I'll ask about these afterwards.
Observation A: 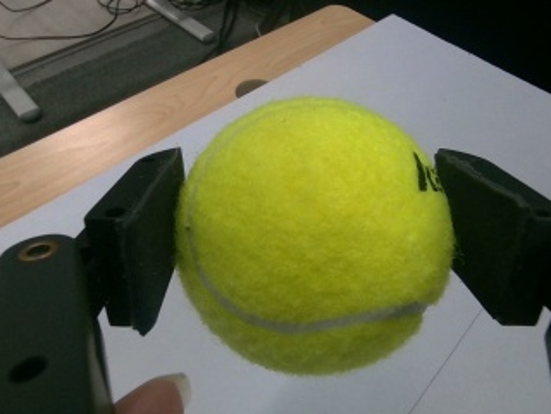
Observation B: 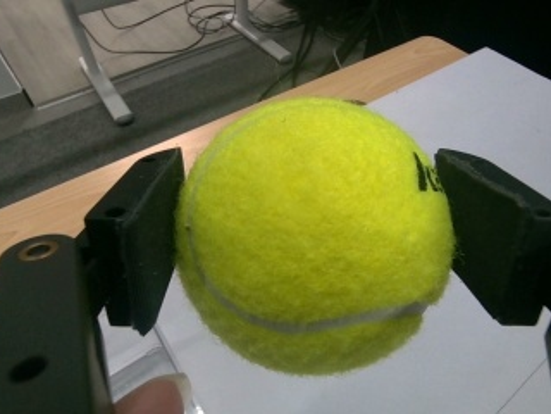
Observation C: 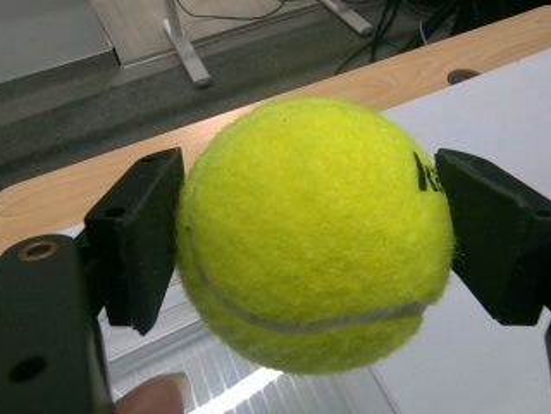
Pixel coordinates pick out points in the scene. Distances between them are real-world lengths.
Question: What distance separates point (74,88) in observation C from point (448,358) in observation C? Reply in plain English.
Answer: Straight line: 170 cm.

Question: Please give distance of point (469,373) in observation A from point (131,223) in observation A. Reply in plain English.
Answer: About 26 cm.

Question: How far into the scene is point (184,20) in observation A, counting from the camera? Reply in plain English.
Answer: The depth is 176 cm.

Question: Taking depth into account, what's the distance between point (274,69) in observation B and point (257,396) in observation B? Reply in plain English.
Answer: 169 cm

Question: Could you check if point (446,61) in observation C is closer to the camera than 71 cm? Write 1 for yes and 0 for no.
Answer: 1

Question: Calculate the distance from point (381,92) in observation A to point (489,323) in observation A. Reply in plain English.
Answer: I'd say 27 cm.

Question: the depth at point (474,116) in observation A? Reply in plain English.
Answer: 41 cm from the camera.

